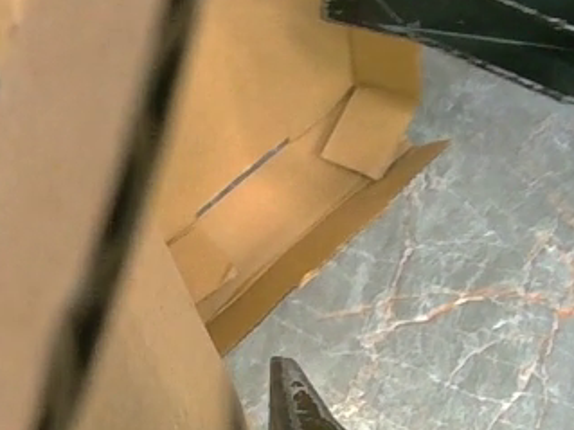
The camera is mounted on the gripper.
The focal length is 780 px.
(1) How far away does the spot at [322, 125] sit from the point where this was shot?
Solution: 32.3 centimetres.
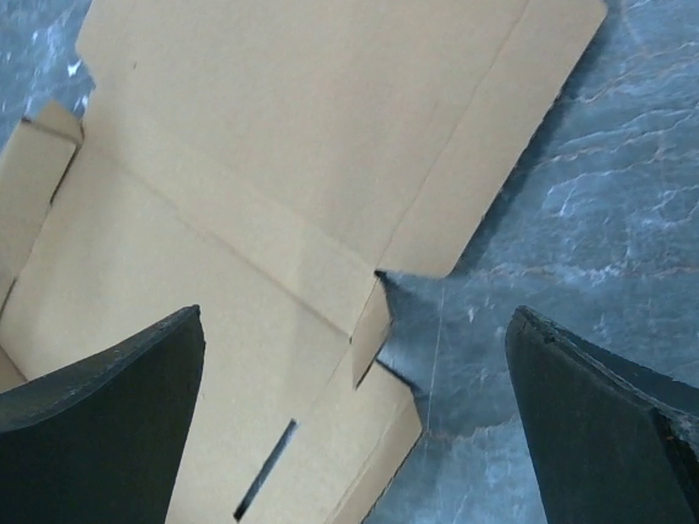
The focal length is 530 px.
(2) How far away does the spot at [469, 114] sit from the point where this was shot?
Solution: 19.3 centimetres.
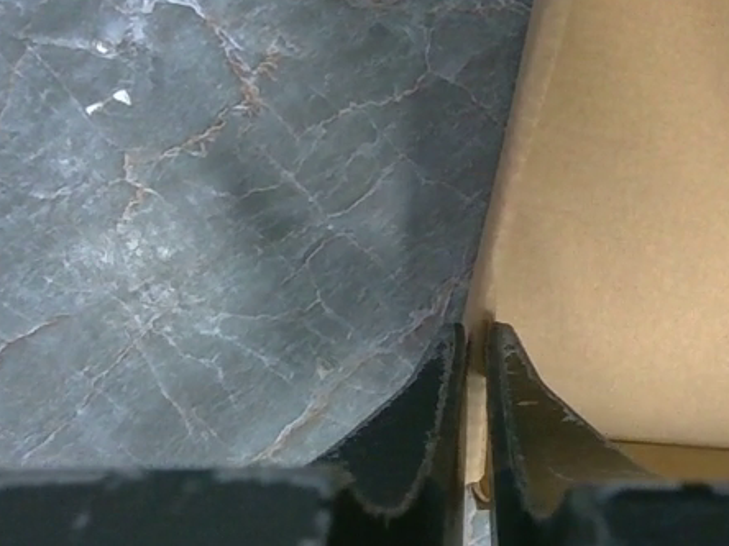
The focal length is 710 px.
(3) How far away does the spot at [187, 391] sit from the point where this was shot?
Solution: 17.3 centimetres.
